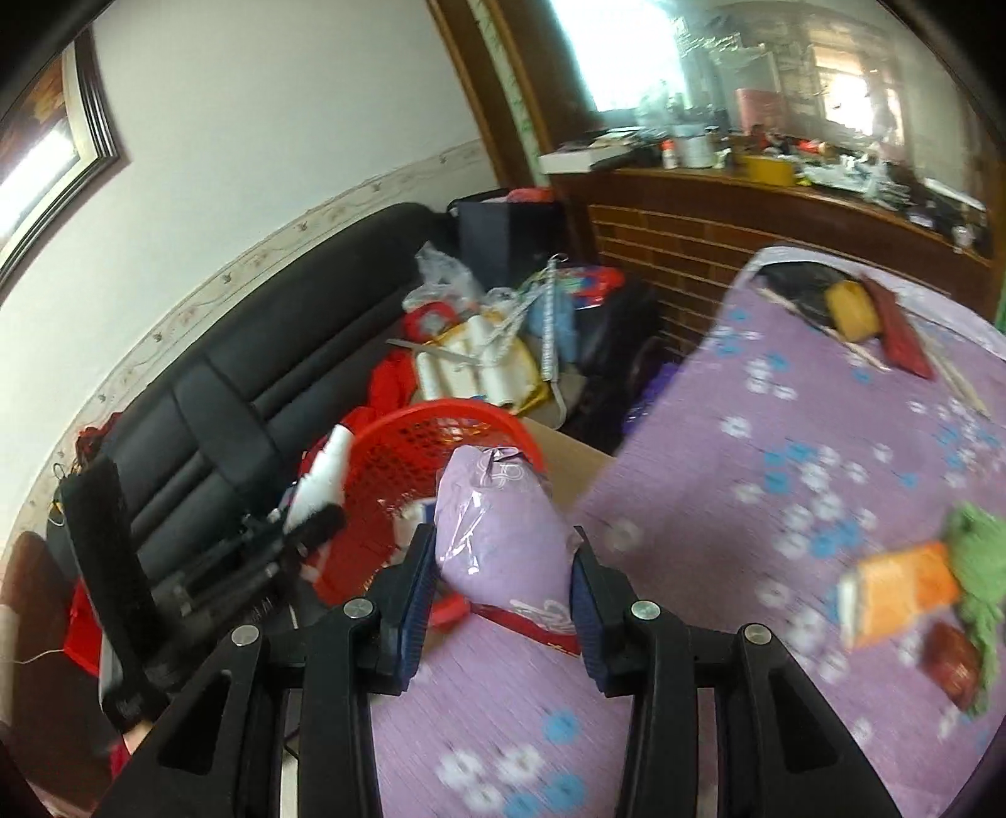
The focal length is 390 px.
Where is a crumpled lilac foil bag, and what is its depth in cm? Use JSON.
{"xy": [504, 521], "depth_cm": 10.7}
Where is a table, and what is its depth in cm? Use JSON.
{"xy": [784, 504], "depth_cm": 21.7}
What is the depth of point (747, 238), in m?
0.62
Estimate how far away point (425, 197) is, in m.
1.23
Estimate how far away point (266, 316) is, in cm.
91.2
